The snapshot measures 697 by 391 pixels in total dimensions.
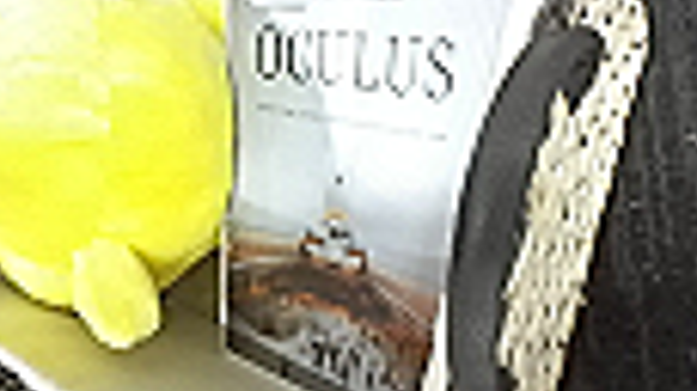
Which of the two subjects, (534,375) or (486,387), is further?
(534,375)

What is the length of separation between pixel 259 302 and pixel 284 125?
0.11 m

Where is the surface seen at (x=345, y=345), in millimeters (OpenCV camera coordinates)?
(-1, 84, 295)

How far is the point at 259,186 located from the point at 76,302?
0.12 metres

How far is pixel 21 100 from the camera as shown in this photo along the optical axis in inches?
10.16

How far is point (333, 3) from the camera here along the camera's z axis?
26.1 cm

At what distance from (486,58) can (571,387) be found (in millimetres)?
204

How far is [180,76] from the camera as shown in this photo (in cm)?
27.9

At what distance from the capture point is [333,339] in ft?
0.99

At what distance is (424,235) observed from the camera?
0.25 m

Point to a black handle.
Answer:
(504,235)

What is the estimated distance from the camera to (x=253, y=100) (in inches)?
12.02

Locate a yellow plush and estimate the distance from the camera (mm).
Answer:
(76, 125), 262 mm

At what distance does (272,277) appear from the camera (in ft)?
1.06

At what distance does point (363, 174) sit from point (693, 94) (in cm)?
19.2

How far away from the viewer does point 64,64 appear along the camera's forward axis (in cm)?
26.1

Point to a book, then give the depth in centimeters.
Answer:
(351, 155), 27.1 centimeters

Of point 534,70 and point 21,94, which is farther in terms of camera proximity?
point 21,94

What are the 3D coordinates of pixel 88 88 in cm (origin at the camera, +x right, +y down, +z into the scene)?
(-12.1, -5.0, 26.2)
